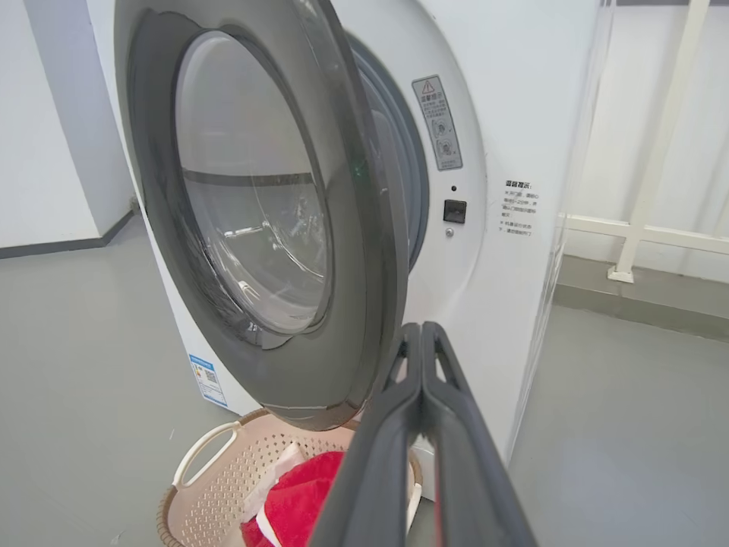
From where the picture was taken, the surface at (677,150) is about eight hundred fifty-one millimetres away.
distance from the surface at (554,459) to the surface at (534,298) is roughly four hundred twenty-four millimetres
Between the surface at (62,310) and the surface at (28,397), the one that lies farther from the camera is the surface at (62,310).
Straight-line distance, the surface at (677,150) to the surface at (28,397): one thousand five hundred eighty millimetres.
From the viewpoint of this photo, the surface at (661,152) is eight hundred one millimetres away.
